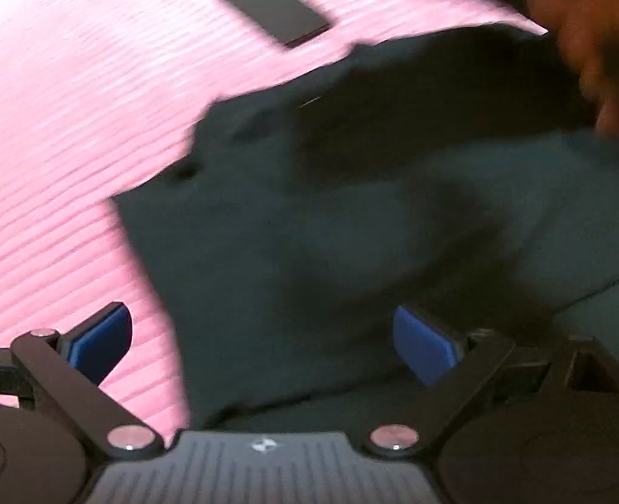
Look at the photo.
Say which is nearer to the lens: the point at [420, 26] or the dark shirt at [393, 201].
The dark shirt at [393, 201]
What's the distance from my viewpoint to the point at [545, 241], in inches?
12.9in
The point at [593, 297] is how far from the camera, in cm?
30.3cm
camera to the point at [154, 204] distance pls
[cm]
36.6cm
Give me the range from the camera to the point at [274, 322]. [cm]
31.5cm
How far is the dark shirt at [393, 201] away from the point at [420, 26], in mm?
254mm
